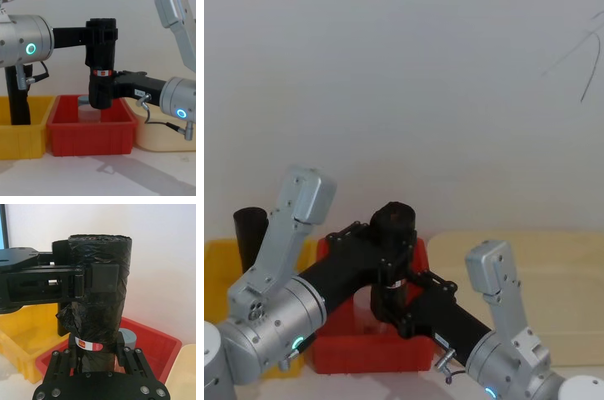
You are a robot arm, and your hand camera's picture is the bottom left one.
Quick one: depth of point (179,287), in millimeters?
approx. 381 mm

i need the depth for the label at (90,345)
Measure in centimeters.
approx. 14.5 cm

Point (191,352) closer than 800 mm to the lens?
yes

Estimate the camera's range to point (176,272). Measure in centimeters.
approx. 37.5 cm

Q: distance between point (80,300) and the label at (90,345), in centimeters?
approx. 4.7 cm

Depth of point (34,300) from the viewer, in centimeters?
approx. 9.4 cm

